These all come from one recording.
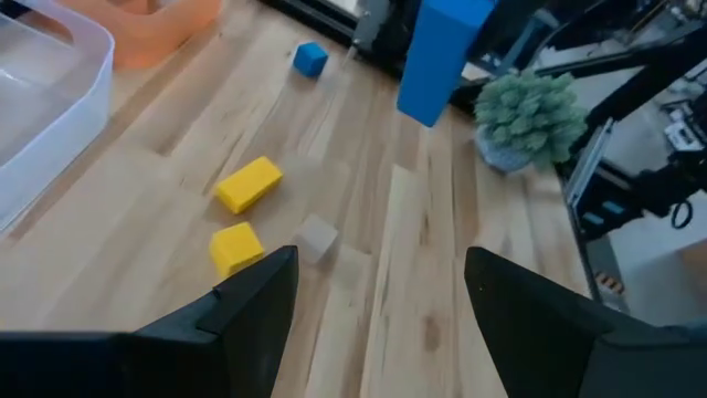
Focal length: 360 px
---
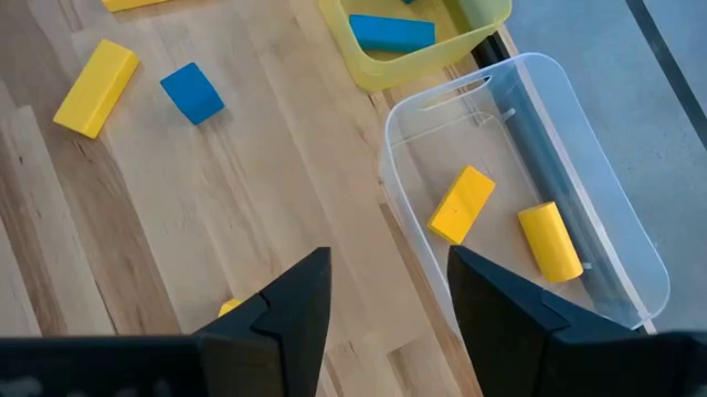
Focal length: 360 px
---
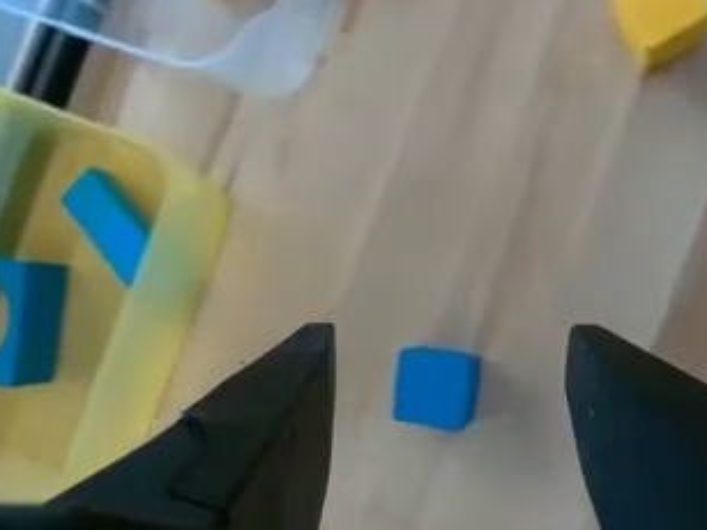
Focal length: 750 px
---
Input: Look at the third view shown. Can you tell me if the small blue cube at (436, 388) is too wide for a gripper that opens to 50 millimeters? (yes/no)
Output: No
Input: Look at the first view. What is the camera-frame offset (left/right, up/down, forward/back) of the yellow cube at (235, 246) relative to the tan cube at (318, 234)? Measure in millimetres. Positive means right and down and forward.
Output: [-60, +5, -39]
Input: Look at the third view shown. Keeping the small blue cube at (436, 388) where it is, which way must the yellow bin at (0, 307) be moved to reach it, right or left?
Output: right
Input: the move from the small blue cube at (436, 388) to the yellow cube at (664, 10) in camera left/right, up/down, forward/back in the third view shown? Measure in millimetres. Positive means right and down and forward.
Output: [+90, -151, -8]
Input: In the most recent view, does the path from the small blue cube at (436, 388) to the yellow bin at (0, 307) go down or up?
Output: up
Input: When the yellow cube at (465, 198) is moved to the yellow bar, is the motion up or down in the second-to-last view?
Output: up
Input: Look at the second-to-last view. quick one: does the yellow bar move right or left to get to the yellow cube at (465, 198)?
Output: right
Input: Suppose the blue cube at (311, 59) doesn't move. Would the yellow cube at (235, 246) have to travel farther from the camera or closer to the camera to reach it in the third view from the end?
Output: farther
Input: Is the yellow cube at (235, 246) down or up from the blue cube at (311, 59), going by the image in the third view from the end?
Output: down
